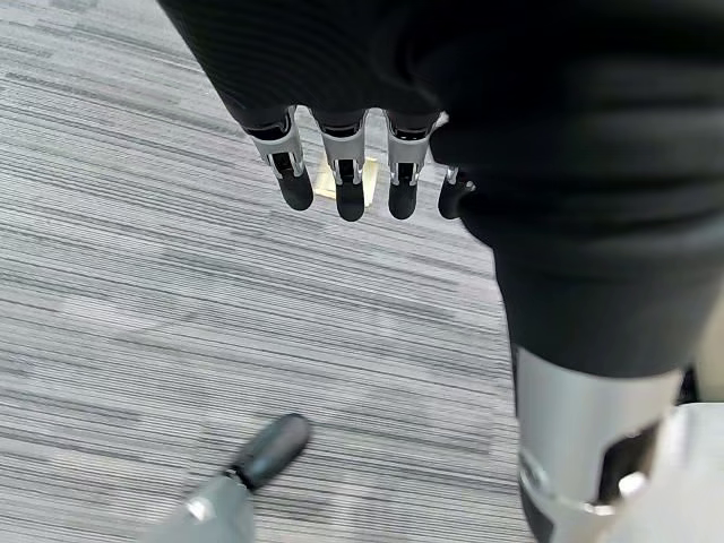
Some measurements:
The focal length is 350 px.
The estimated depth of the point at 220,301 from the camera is 25 in.
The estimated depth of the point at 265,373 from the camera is 24 in.
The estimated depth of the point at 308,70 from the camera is 3 in.
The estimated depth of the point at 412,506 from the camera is 24 in.
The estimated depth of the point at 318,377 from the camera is 25 in.
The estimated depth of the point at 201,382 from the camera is 23 in.
